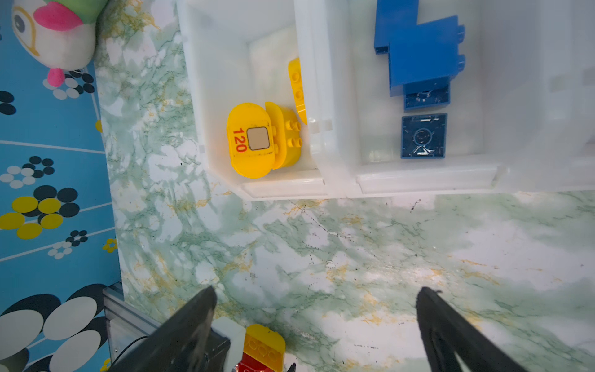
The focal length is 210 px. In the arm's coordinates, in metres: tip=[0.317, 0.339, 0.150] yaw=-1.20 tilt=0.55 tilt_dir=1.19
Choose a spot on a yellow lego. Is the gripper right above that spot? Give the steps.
Yellow lego: at (263, 341)
Spot straight below the gripper: (364, 219)
Error right in the image ≈ -0.124 m
Error up in the image ≈ -0.162 m
Image right, in the arm's axes = (cos(yaw), sin(yaw)) = (cos(-1.20), sin(-1.20)) = (0.362, -0.932)
Image up, in the arm's axes = (-sin(yaw), cos(yaw)) = (0.932, 0.362)
Move = error right * image right + error up * image up = -0.124 * (0.362, -0.932) + (-0.162) * (0.932, 0.362) = (-0.196, 0.057) m
New position = tip + move = (0.317, 0.339) + (-0.196, 0.057) = (0.121, 0.396) m
Length of the move = sqrt((-0.196)^2 + 0.057^2) = 0.204 m
Lined up (within 0.02 m)? 0.204 >= 0.02, so no
